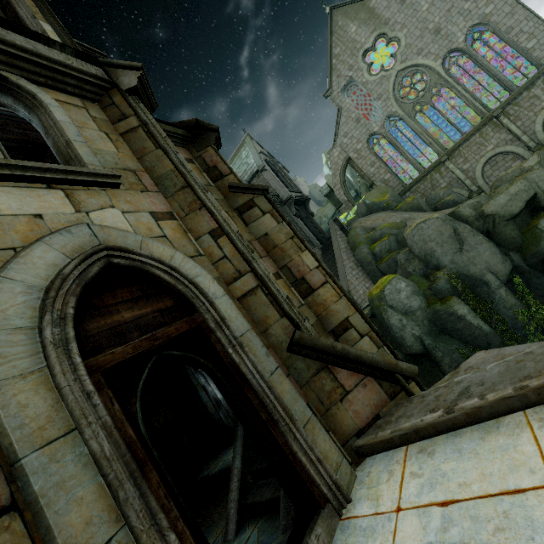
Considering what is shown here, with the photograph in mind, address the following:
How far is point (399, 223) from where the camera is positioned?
22.3 m

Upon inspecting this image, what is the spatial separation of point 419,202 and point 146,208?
85.6ft

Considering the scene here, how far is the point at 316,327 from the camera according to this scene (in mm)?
5809

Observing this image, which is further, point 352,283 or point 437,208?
point 437,208

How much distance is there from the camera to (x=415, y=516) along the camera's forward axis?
2.43 metres

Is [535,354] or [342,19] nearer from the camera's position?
[535,354]

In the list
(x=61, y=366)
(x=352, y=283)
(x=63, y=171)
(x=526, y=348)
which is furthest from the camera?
(x=352, y=283)

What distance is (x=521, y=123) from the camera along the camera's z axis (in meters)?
23.2

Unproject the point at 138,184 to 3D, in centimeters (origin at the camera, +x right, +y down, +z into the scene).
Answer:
(-212, -140, 433)

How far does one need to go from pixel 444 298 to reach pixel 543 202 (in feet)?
23.6

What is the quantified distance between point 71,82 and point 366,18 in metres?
34.9

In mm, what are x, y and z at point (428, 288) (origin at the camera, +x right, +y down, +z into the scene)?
(8644, 914, 14992)

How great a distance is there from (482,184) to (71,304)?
32329 millimetres

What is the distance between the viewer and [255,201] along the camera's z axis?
676 centimetres

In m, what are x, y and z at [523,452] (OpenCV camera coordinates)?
(2.11, 1.52, 2.28)

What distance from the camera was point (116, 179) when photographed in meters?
3.89

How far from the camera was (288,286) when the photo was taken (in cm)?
610

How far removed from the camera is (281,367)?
385cm

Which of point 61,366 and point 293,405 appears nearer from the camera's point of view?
point 61,366

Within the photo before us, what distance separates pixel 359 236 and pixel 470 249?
9.36m

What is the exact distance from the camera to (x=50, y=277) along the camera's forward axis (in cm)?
259

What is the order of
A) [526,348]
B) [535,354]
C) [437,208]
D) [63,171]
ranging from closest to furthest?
[535,354] → [526,348] → [63,171] → [437,208]

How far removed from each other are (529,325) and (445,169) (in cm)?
1872
